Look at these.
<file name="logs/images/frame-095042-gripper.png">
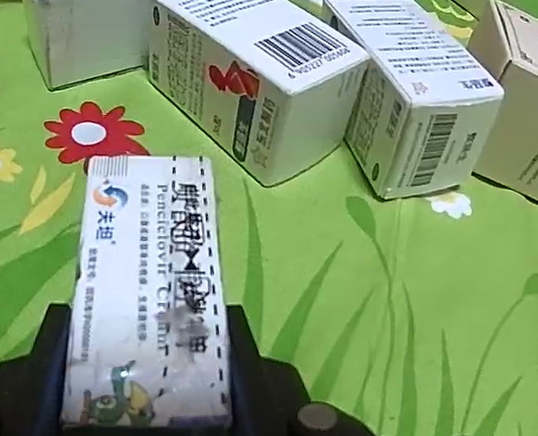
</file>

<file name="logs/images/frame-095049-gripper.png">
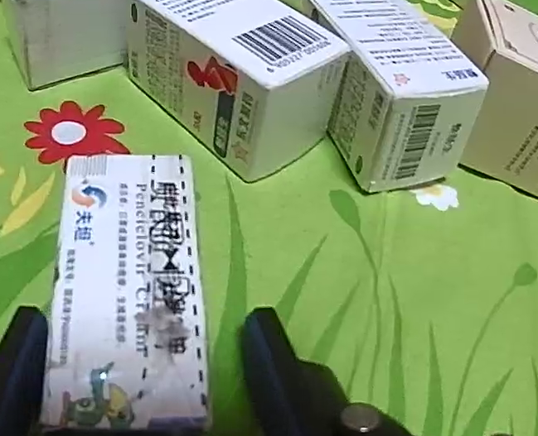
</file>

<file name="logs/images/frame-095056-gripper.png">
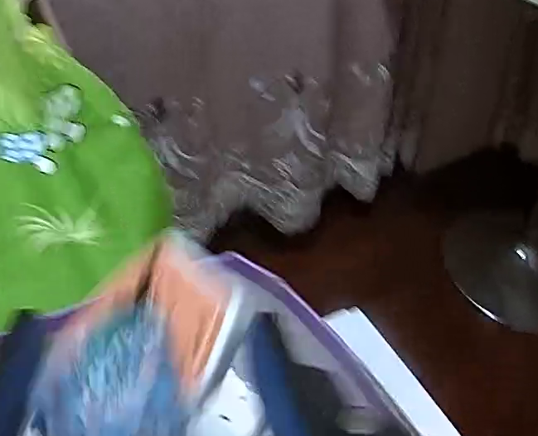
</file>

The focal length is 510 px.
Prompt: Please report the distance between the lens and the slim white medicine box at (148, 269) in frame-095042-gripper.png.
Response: That's 0.112 m.

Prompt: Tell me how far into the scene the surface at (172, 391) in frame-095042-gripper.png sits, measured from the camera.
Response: The camera is 0.096 m from the surface at (172, 391) in frame-095042-gripper.png.

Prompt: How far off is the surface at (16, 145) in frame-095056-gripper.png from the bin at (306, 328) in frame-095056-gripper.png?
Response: The distance is about 0.282 m.

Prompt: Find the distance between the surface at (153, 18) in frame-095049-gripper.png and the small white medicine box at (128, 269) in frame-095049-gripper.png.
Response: Around 0.085 m, point to point.

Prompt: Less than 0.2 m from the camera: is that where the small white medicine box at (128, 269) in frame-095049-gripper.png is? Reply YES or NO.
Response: YES

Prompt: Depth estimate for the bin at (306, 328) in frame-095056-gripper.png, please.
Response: The bin at (306, 328) in frame-095056-gripper.png sits about 0.282 m away.

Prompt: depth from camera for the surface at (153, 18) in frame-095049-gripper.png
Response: Approximately 0.152 m.

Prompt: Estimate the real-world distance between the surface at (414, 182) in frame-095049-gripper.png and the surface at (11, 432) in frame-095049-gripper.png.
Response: Roughly 0.143 m in a straight line.

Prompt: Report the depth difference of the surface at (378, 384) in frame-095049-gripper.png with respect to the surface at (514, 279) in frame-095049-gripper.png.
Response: Just about -0.030 m.

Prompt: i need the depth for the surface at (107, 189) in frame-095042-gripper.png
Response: The surface at (107, 189) in frame-095042-gripper.png sits about 0.125 m away.

